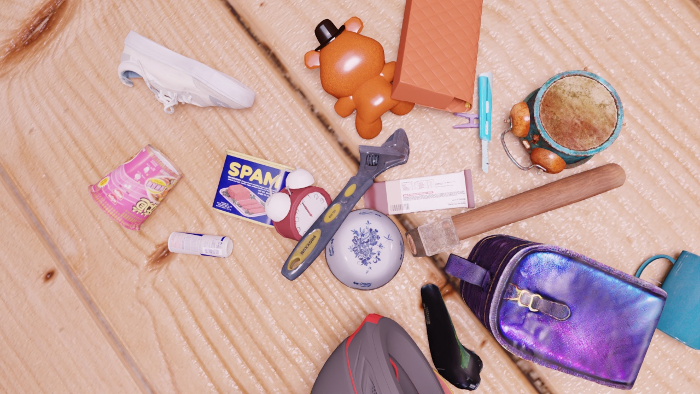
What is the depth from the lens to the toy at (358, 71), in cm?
71.4
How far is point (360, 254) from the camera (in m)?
0.700
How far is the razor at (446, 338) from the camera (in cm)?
69.9
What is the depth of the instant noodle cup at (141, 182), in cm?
76.9
